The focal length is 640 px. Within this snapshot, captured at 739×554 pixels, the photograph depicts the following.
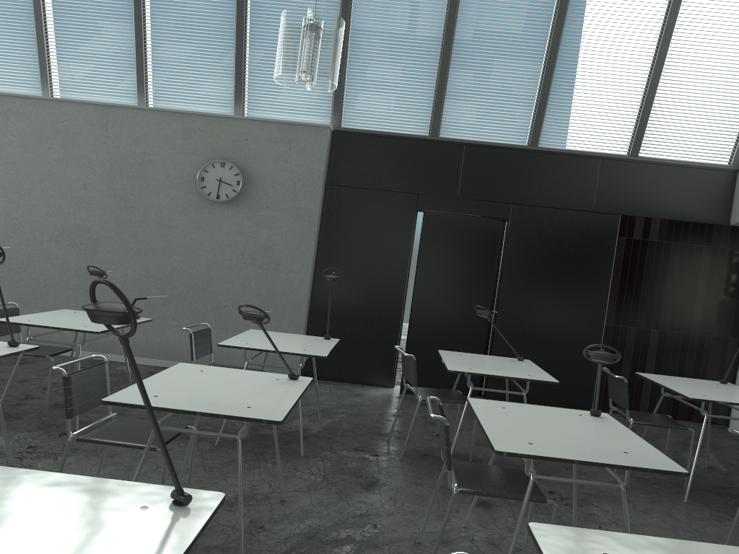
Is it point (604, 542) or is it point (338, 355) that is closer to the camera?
point (604, 542)

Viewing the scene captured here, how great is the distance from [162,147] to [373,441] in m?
3.65

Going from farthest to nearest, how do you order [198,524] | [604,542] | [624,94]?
[624,94], [604,542], [198,524]

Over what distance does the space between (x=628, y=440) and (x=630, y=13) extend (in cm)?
469

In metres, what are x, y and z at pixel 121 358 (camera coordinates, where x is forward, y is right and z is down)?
(6.36, -2.46, 0.81)

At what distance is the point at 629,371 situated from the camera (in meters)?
6.39

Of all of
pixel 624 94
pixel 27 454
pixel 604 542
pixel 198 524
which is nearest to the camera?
pixel 198 524

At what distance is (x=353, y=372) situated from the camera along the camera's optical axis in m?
6.52

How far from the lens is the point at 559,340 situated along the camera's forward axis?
6.42m

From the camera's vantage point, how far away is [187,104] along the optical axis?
255 inches

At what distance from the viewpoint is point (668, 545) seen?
5.38 feet

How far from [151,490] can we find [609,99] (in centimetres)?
581

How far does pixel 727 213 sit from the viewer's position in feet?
20.7

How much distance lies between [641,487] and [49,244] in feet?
18.6

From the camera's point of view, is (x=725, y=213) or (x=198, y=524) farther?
(x=725, y=213)

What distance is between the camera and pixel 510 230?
640 cm

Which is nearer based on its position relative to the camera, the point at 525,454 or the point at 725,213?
the point at 525,454

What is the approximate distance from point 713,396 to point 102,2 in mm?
6275

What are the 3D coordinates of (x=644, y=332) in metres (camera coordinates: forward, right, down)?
(6.36, 2.74, 0.55)

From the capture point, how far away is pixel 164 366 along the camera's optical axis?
635cm

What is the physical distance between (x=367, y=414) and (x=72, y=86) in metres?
4.48

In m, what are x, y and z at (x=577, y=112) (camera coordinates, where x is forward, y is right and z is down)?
(6.26, 2.04, -1.61)

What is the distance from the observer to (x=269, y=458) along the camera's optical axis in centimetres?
397
